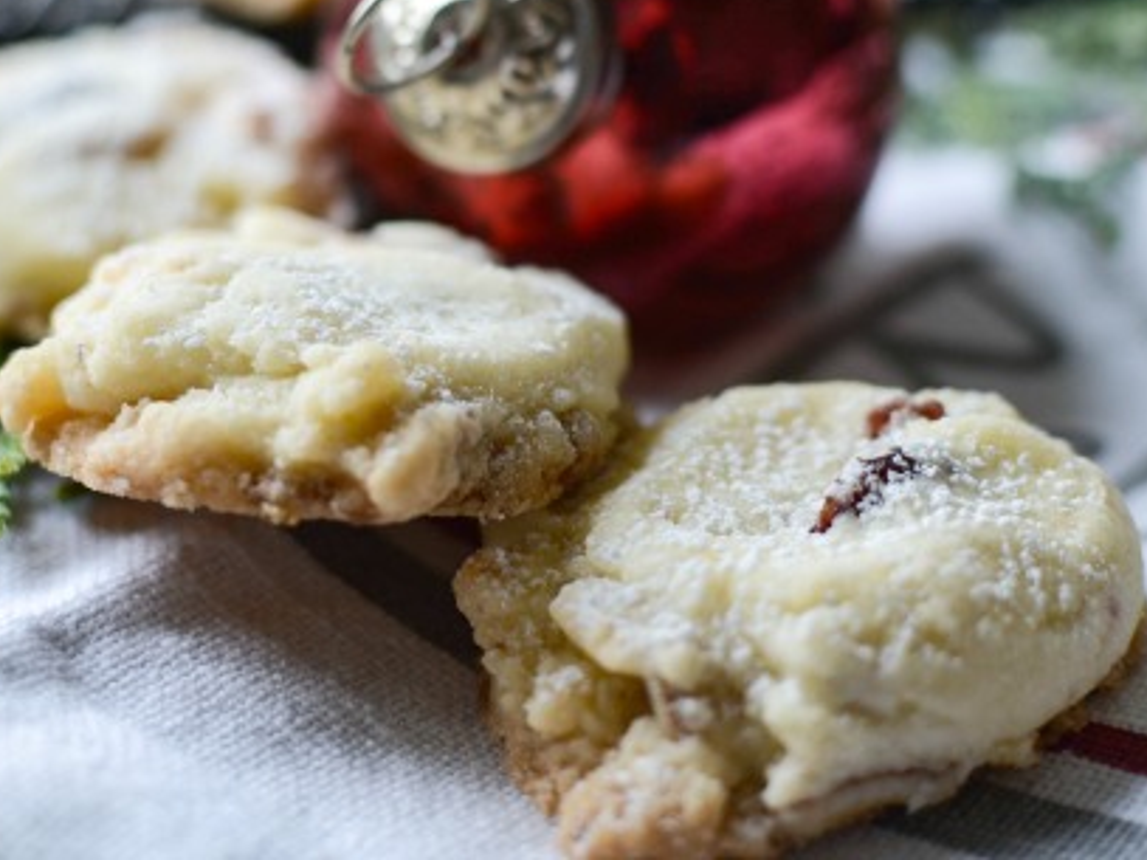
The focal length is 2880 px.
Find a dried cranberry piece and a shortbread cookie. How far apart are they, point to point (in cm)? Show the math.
Dried cranberry piece: at (863, 486), depth ≈ 23.7 cm
Shortbread cookie: at (322, 376), depth ≈ 23.4 cm
Gap across the image ≈ 4.5 cm
Depth gap = 23.7 − 23.4 = 0.3 cm
Total distance = √(gap across the image² + depth gap²) = √(4.5² + 0.3²) = 4.5 cm
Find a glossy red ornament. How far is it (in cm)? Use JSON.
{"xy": [680, 46], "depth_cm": 28.3}
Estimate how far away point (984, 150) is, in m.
0.35
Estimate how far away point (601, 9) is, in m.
0.28
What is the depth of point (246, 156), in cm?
29.8
